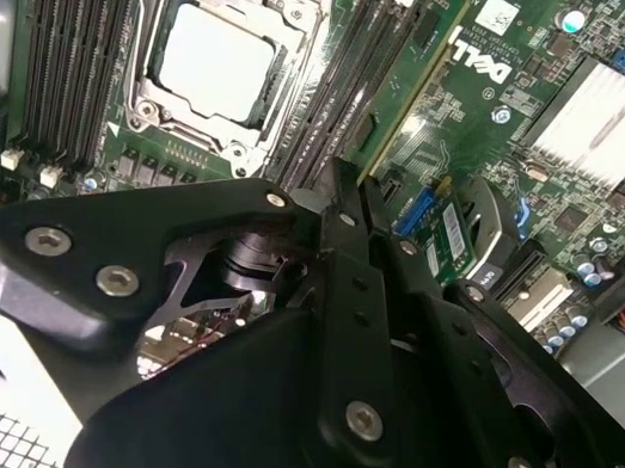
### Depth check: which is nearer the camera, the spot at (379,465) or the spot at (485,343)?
spot at (379,465)

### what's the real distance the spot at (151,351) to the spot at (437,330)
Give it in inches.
8.7

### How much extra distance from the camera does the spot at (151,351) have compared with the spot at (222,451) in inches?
8.4

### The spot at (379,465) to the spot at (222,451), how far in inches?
0.8

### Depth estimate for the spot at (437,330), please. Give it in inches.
3.7

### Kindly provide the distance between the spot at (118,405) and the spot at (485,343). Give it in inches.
3.3

